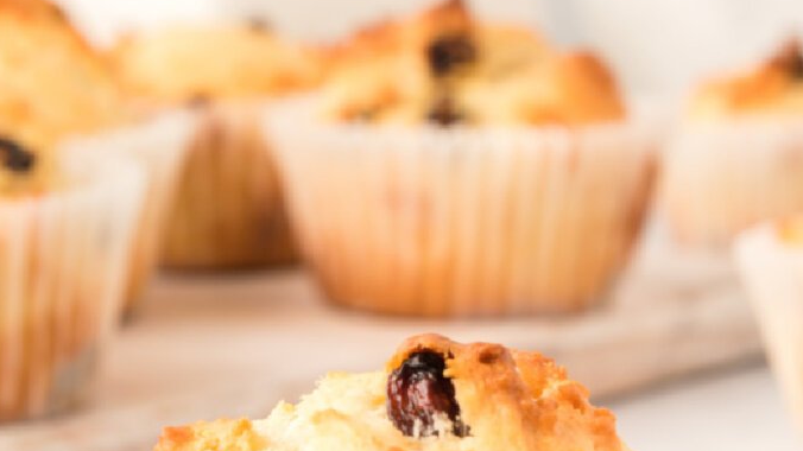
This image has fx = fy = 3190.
<question>I'm curious how long the paper cupcake liner @ (x=465, y=213) is. (in inches) Use a full sentence.</question>
<answer>The physical length of the paper cupcake liner @ (x=465, y=213) comes to roughly 2.6 inches.</answer>
